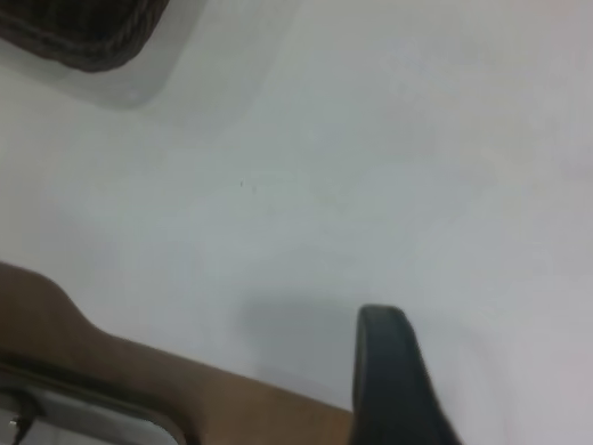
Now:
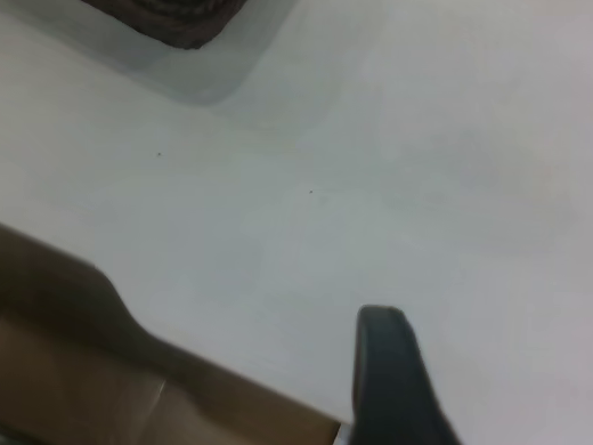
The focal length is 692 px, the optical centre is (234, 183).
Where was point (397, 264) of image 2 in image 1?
[326, 246]
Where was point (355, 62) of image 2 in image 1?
[274, 49]
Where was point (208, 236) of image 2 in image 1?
[150, 239]
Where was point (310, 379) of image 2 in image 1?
[255, 359]
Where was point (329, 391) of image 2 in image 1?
[272, 369]
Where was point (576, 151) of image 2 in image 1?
[487, 118]
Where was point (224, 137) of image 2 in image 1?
[155, 140]
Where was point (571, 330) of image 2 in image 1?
[484, 289]
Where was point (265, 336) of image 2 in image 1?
[211, 326]
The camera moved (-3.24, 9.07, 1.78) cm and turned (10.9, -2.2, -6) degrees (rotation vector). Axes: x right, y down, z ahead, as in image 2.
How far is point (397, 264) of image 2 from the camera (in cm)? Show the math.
Match in image 1: (326, 246)
Lens distortion: small
Without the rotation = (326, 246) rotated by (-10.9, 2.2, 6) degrees = (343, 395)
Shift in y = 395 - 264 = 131 px
Pixels from centre = 395 - 183 = 212 px
Depth = (focal length × move down - pixels from centre × move ahead) / shift = (692 × 9.07 - 212 × 1.78) / 131 = (6276.44 - 377.36) / 131 = 5899.08 / 131 = 45.0 cm
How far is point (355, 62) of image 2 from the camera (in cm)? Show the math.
Match in image 1: (274, 49)
Lens distortion: small
Without the rotation = (274, 49) rotated by (-10.9, 2.2, 6) degrees = (307, 188)
Shift in y = 188 - 62 = 126 px
Pixels from centre = 188 - 183 = 5 px
Depth = (focal length × move down - pixels from centre × move ahead) / shift = (692 × 9.07 - 5 × 1.78) / 126 = (6276.44 - 8.9) / 126 = 6267.54 / 126 = 49.7 cm
